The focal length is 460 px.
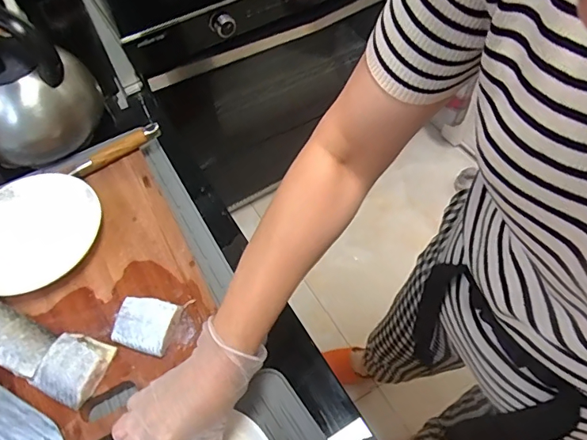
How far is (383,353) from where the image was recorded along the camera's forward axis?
2.805ft

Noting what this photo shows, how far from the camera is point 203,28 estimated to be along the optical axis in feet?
3.19

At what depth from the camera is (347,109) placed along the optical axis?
1.285ft

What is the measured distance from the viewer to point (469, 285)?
1.499ft

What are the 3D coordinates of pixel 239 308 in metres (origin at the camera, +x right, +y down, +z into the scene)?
(-0.049, 0.080, 0.417)

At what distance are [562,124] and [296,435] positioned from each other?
1.324ft

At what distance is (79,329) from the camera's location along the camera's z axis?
1.783 ft

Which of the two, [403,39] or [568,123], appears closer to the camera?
[568,123]

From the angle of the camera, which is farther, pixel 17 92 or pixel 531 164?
pixel 17 92

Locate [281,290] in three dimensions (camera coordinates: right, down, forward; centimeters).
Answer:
(-1.1, 6.5, 42.3)

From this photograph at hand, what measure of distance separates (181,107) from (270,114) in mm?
508

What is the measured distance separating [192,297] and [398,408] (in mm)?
950

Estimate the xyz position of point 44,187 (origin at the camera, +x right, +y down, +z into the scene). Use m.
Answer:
(-0.349, -0.045, 0.636)

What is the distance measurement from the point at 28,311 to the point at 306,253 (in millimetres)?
373

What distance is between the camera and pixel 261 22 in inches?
40.55

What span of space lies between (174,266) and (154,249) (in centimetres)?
4.0

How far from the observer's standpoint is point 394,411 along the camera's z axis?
1300mm

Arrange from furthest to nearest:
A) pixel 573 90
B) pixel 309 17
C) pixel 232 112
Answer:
pixel 232 112 → pixel 309 17 → pixel 573 90

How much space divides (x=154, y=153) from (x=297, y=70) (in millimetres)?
663

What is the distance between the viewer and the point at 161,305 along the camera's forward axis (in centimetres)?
53.5

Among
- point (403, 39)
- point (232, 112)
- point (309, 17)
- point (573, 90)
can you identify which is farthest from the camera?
point (232, 112)

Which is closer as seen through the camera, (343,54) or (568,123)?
(568,123)

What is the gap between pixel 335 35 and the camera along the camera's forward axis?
1262mm
